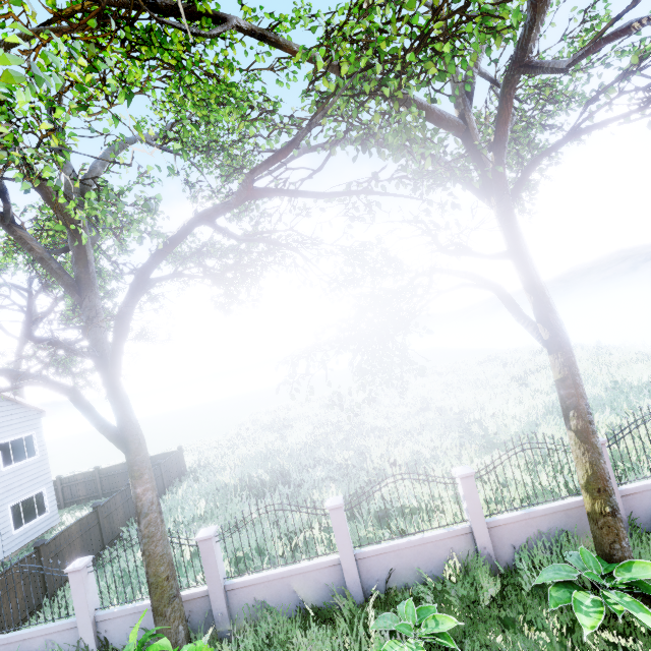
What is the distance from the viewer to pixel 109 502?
1392 cm

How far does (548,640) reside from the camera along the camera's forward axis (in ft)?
20.0

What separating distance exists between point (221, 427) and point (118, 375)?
33631 millimetres

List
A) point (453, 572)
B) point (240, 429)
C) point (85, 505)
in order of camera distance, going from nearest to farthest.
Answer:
point (453, 572), point (85, 505), point (240, 429)

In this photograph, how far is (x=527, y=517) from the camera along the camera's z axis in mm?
7988

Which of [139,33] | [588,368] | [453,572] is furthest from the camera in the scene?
[588,368]

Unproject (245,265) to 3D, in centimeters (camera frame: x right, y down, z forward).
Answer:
(-231, -172, 942)

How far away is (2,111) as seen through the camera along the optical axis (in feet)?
14.8

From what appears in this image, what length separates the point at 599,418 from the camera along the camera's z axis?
47.6 ft

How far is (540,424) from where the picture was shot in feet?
49.0

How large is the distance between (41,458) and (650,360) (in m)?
36.1

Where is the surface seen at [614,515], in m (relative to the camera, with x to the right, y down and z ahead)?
(5.89, 3.86, 6.63)

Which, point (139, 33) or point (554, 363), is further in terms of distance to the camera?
point (554, 363)

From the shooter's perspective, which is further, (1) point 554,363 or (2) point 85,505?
(2) point 85,505

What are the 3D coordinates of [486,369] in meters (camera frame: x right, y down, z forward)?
(15.37, 4.22, 31.03)

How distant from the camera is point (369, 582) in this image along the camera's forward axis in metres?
7.98

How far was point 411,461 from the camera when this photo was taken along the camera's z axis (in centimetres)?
1456

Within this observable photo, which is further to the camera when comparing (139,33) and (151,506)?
(151,506)

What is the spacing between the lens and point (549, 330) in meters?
7.15

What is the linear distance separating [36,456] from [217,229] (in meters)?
19.8

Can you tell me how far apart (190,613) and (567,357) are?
10.7 meters

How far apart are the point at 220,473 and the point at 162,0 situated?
19.8 metres

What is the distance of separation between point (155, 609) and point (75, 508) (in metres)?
17.7
